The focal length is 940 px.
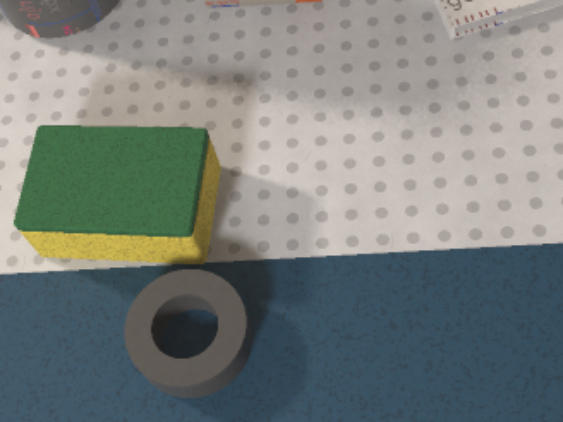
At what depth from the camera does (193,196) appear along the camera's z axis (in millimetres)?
442

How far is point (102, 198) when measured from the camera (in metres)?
0.449

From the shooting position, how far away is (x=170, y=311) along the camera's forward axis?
44.9 cm

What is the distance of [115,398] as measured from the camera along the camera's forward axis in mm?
440

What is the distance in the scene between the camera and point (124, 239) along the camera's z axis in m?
0.447

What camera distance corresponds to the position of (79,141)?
1.528 feet

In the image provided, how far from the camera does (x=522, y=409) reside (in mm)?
412

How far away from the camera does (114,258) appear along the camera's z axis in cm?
46.9

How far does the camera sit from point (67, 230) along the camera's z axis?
0.446m
